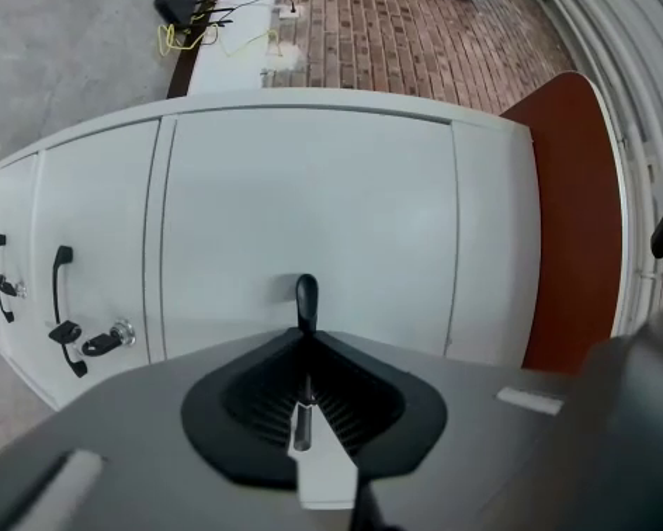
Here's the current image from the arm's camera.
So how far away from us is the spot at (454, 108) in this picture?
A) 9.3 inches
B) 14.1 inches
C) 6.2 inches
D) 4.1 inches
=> D) 4.1 inches
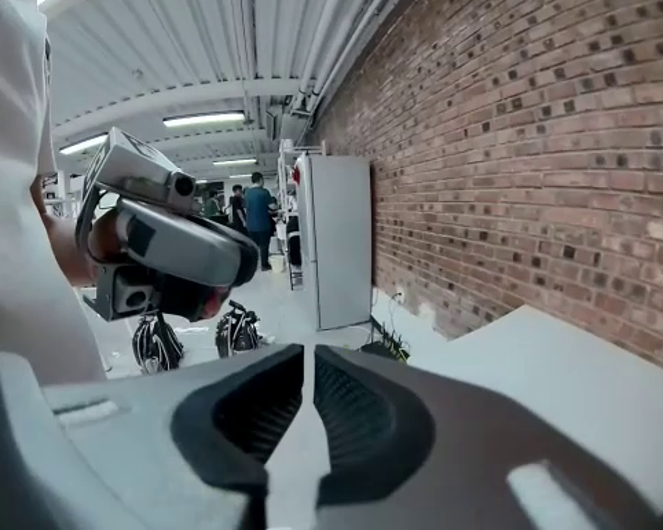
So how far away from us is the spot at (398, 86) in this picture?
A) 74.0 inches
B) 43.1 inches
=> B) 43.1 inches
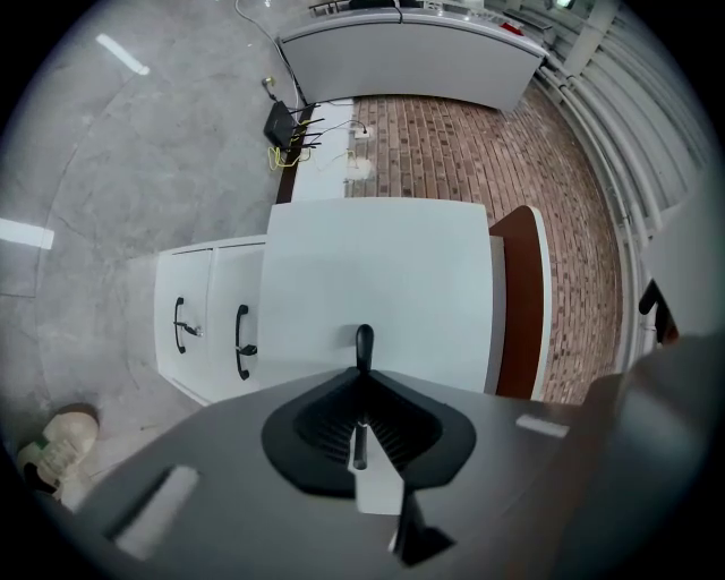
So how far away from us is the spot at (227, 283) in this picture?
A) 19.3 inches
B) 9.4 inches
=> B) 9.4 inches
